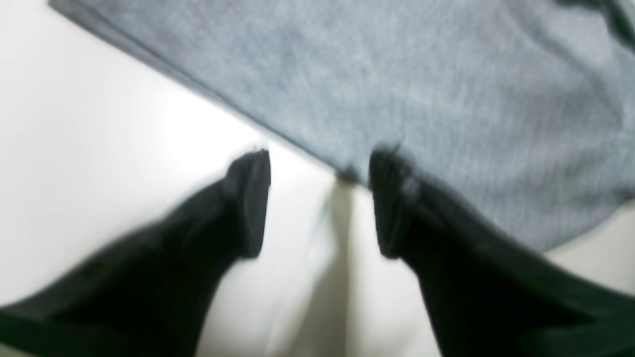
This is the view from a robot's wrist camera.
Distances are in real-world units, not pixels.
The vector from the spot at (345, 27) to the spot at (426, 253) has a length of one hundred twenty-two millimetres.
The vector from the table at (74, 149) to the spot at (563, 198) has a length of three hundred one millimetres.
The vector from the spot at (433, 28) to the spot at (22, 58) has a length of one hundred ninety-four millimetres.
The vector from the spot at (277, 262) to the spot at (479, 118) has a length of one hundred fifty-four millimetres.
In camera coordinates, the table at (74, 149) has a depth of one hundred three millimetres.
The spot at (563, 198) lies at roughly two hundred six millimetres from the camera.
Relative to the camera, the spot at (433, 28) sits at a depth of one hundred sixty millimetres.
